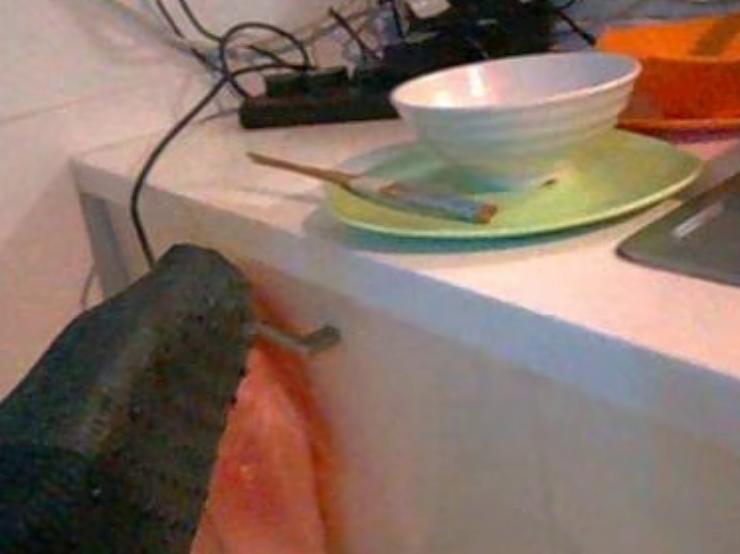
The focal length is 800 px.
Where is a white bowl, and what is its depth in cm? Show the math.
Location: (509, 119)
Opposite edges: (417, 135), (621, 110)
Apparent size = √((621 - 417)² + (135 - 110)²) = 206 px
Physical size ≈ 12.4 cm
Depth = focal length · physical size / apparent size = 800 · 12.4 / 206 = 48.2 cm
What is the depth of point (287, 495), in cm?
60.9
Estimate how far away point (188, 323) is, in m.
0.080
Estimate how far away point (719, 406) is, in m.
0.292
